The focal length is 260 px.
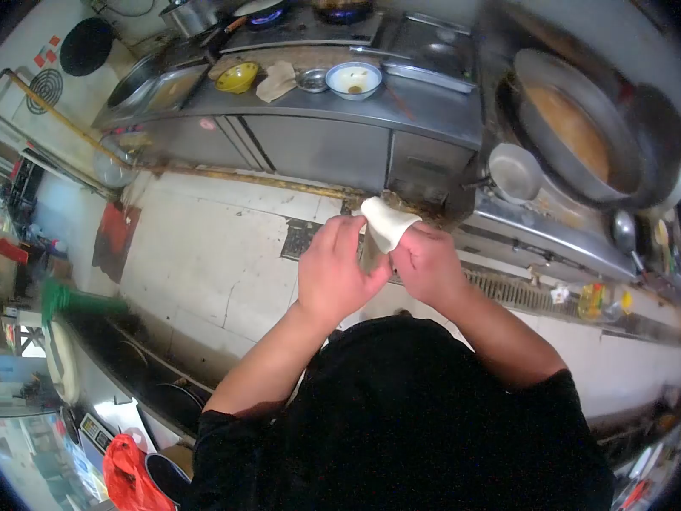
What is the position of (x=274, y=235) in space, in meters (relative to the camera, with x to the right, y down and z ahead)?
(-0.398, -0.119, 1.546)

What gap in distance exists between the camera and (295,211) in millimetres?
1575

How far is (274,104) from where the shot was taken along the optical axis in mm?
922

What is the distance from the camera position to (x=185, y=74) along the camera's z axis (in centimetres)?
97.6

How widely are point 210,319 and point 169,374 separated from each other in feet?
1.60

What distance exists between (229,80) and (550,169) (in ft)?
4.57

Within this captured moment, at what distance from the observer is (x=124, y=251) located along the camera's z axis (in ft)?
5.51

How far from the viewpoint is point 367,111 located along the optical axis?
850mm

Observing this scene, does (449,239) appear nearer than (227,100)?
Yes

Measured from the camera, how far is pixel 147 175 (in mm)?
1748

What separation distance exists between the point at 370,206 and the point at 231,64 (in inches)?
46.97

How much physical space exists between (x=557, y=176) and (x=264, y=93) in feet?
4.04

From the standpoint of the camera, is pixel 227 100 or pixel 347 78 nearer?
pixel 347 78

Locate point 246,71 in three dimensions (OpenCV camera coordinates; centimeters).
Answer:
(-39.8, -78.5, 85.8)

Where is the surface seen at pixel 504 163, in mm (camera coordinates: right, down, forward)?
(595, -332, 774)

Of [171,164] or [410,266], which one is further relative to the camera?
[171,164]

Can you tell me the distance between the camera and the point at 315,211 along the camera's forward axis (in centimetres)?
154.7

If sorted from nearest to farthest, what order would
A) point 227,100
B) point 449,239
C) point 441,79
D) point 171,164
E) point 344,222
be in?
point 449,239 < point 344,222 < point 441,79 < point 227,100 < point 171,164

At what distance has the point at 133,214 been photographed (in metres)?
1.70

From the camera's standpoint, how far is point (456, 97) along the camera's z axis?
0.78 meters

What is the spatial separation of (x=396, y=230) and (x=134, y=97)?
6.565ft

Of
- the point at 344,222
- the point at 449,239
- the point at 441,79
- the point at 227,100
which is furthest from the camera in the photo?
the point at 227,100

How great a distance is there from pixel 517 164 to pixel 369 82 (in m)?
0.63
